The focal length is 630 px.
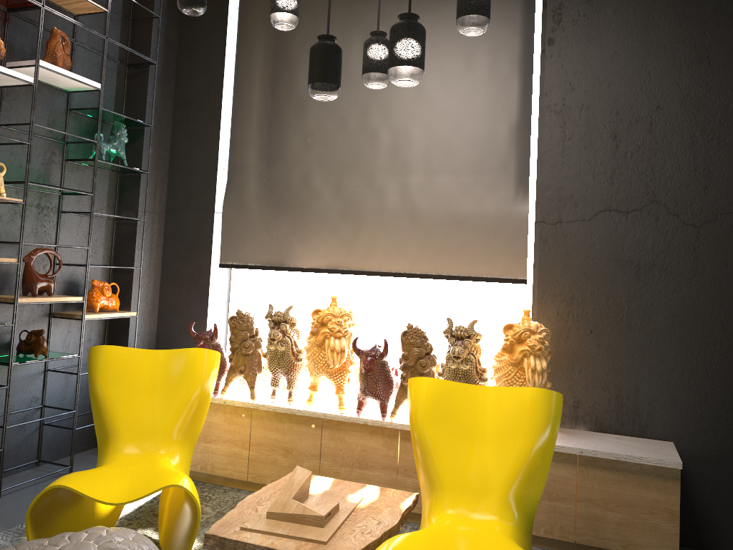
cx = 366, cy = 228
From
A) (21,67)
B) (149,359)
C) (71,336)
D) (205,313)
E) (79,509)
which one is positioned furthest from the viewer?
(205,313)

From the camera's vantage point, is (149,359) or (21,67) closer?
(149,359)

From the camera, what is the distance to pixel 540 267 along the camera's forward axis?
3605mm

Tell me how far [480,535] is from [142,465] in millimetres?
1577

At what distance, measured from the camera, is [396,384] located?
3.67 meters

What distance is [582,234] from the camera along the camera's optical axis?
3540 millimetres

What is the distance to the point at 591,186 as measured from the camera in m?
3.55

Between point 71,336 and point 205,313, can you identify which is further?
point 205,313

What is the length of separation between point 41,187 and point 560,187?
3.06 meters

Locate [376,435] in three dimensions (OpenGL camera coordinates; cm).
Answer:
(5, -112, -345)

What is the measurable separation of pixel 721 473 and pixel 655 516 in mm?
537

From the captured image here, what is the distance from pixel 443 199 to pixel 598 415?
1.55 meters

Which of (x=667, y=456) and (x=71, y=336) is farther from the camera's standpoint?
(x=71, y=336)

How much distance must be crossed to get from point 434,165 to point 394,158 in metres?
0.28

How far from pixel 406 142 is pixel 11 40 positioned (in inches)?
96.9

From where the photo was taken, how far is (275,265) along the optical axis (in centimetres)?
445

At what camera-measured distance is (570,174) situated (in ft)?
11.8

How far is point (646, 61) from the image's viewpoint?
3.50 m

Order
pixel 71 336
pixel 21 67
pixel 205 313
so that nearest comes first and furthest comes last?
pixel 21 67 → pixel 71 336 → pixel 205 313

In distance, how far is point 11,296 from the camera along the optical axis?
3.62m

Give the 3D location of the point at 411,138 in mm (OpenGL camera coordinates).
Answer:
(295, 596, -4170)

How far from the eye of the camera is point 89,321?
4354mm

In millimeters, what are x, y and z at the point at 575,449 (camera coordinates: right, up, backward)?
(1012, -1064, -3059)
